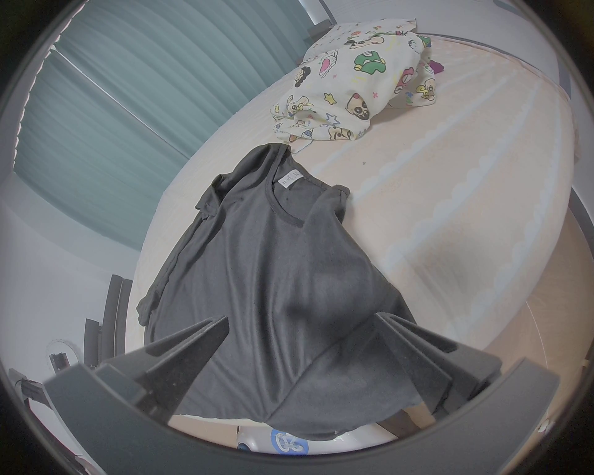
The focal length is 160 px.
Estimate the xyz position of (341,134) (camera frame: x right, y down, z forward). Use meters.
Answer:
(0.067, -0.154, 0.210)

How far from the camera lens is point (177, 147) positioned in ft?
3.814

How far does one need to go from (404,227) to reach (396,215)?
15 mm

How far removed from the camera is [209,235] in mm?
270

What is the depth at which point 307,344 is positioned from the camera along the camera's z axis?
11.6 cm

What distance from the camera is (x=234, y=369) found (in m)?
0.140

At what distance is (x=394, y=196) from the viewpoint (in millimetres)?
139

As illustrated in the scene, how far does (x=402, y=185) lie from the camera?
0.139 meters

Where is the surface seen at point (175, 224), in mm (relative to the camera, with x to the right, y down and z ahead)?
(-411, -44, 462)

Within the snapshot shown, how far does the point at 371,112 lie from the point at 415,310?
0.235 metres

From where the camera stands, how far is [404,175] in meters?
0.141

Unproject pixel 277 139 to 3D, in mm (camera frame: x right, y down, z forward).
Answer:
(-43, -216, 317)

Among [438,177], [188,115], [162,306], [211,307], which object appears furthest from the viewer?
[188,115]

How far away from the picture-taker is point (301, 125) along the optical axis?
255mm

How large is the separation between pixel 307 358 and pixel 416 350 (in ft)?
0.296

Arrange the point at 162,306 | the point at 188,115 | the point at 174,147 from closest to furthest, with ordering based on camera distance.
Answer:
the point at 162,306 → the point at 188,115 → the point at 174,147

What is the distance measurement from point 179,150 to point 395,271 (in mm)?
1819

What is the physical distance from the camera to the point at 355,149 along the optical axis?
0.631ft

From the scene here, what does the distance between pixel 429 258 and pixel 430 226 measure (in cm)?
2.8

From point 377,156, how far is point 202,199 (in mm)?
327

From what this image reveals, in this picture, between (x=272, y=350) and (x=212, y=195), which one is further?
(x=212, y=195)

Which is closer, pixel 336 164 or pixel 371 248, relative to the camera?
pixel 371 248

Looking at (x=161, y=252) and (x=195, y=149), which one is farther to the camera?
(x=195, y=149)
